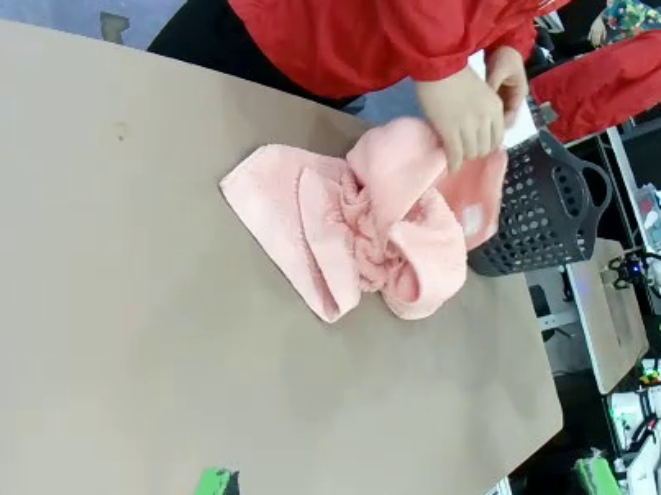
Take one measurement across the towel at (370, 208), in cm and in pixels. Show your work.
Actual size ≈ 22.1 cm
Opposite edges: (357, 141), (390, 308)
Apparent size = √((390 − 357)² + (308 − 141)²) = 170 px
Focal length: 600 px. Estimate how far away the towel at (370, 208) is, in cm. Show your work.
Distance from the camera = focal length × actual size / apparent size = 600 × 22.1 / 170 = 78.0 cm
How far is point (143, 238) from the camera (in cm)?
48.5
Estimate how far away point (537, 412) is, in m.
1.13
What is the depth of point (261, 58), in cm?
72.5
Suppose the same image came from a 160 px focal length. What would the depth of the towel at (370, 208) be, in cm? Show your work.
Distance from the camera = focal length × actual size / apparent size = 160 × 22.1 / 170 = 20.8 cm
